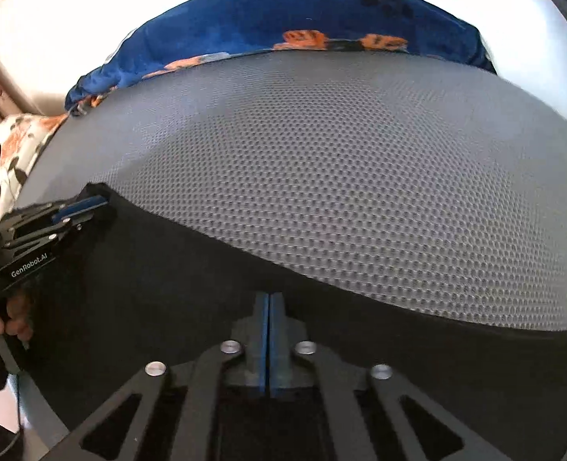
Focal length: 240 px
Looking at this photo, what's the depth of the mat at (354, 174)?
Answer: 154 mm
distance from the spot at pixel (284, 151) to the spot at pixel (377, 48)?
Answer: 210 mm
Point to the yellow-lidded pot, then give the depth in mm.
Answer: not visible
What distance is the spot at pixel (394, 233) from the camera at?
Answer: 132 mm
